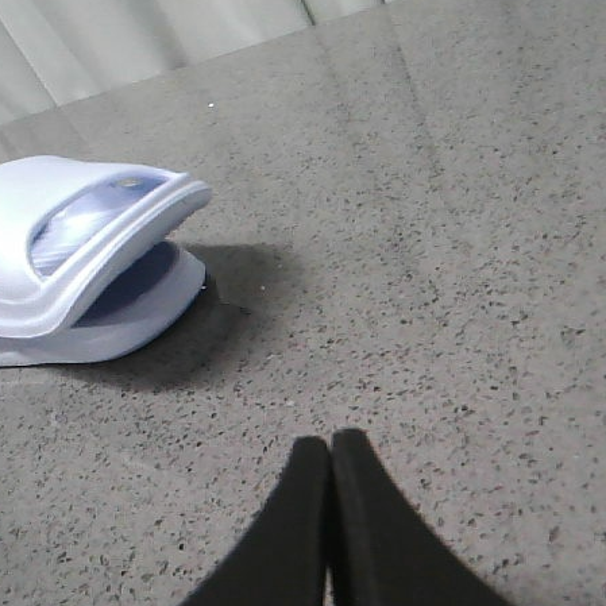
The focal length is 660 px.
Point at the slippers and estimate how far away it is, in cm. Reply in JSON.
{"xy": [57, 270], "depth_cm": 25.3}
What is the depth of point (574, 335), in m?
0.225
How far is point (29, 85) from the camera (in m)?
0.825
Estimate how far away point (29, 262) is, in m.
0.258
